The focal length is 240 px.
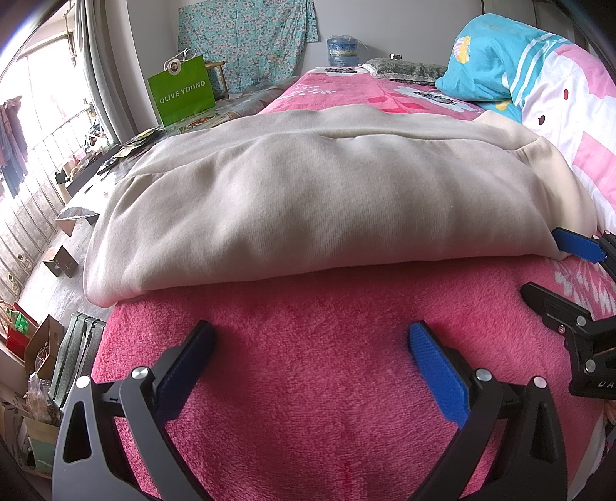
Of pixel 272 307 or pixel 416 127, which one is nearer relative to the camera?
pixel 272 307

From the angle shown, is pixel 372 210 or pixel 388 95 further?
pixel 388 95

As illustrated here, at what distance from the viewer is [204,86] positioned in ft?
3.65

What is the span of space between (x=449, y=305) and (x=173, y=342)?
184 mm

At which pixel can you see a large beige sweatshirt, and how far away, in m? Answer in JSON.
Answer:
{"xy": [308, 200], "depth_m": 0.129}

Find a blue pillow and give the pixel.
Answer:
[489,62]

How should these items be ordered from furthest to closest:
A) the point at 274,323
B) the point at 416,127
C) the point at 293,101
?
the point at 293,101, the point at 416,127, the point at 274,323

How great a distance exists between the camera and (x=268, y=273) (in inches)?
5.43

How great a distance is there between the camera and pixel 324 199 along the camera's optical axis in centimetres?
12.9

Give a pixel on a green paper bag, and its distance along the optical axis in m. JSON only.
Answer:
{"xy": [183, 93], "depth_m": 1.100}

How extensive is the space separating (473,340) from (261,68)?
466.7 centimetres

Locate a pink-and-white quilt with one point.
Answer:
(570, 127)

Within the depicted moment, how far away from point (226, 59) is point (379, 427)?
16.460 feet

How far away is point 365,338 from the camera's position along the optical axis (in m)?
0.13

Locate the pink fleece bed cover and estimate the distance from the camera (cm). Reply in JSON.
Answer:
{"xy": [308, 347], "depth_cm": 12.8}

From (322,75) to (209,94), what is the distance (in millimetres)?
717

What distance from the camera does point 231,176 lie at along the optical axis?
0.502ft

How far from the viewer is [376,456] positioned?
0.274 feet

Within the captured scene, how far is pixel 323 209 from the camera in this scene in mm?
127

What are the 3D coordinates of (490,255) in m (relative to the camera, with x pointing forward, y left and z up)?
(0.151, -0.147, 0.000)

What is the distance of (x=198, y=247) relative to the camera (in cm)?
13.1

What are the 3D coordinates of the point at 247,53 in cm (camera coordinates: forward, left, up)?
(302.9, 105.9, 358.8)
